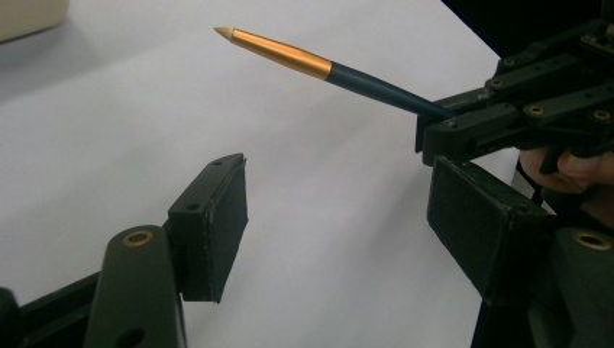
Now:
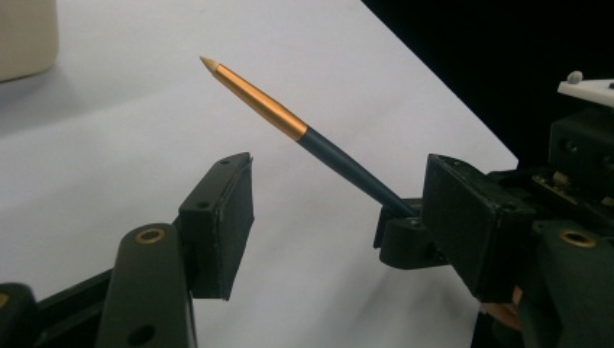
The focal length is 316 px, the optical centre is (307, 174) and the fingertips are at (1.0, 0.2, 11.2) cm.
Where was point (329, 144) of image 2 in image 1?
[357, 73]
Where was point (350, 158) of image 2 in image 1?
[383, 78]
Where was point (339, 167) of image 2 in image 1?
[370, 92]
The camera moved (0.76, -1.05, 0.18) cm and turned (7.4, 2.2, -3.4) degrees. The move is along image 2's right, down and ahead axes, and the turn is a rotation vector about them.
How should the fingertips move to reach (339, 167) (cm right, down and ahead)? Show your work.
In image 1: (370, 92)
Lens distortion: small
With the camera's turn undone = (370, 92) rotated by (-7.4, -2.2, 3.4) degrees = (360, 138)
Shift in y = 138 − 167 = -29 px
Pixels from centre = 138 − 174 = -36 px
Depth = (focal length × move down − pixels from centre × move ahead) ÷ shift = (316 × (-1.05) − (-36) × 0.18) ÷ (-29) = (-331.8 − (-6.48)) ÷ (-29) = -325.32 ÷ (-29) = 11.2 cm
Right of the camera = (x − centre x) × depth ÷ focal length = (339 − 307) × 11.2 ÷ 316 = 1.1 cm
Down from the camera = (y − centre y) × depth ÷ focal length = (167 − 174) × 11.2 ÷ 316 = -0.2 cm
Offset = (right, down, depth) − fingertips = (1.1, -0.2, 11.2) − (1.0, 0.2, 11.2) = (0.1, -0.4, 0.0) cm
Between the fingers? yes
